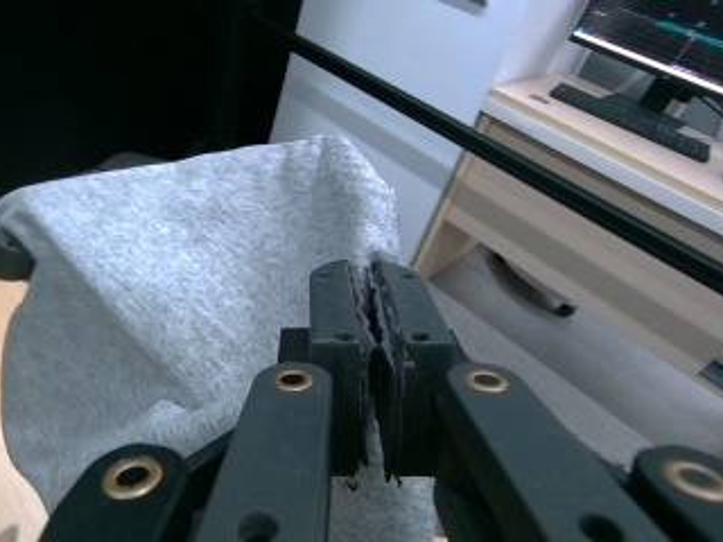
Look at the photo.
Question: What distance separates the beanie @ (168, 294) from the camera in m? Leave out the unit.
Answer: 0.17

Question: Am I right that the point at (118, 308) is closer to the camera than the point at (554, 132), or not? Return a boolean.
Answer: true

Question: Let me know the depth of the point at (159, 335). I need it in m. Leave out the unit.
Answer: 0.17

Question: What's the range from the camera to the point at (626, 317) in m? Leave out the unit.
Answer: 1.35

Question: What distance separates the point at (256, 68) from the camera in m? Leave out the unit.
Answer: 1.53

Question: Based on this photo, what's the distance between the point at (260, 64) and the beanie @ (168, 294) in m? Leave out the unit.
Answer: 1.53

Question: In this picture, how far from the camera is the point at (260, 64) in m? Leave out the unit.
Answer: 1.53

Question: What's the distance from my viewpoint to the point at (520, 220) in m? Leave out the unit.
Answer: 1.44

